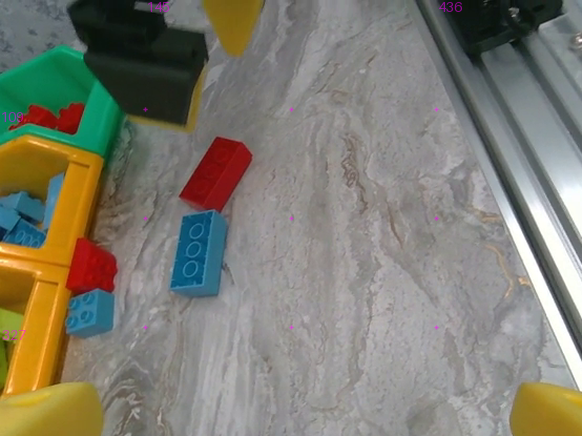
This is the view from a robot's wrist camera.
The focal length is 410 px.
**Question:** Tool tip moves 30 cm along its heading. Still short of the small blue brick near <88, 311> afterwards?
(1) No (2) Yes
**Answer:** 1

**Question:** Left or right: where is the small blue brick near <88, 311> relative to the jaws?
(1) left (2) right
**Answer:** 1

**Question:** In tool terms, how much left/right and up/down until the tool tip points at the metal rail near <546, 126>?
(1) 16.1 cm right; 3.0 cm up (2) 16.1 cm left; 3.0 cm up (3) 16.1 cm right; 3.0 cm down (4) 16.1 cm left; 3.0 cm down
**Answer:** 1

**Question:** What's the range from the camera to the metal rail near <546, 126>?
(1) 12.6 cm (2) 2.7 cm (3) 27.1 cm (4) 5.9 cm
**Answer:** 3

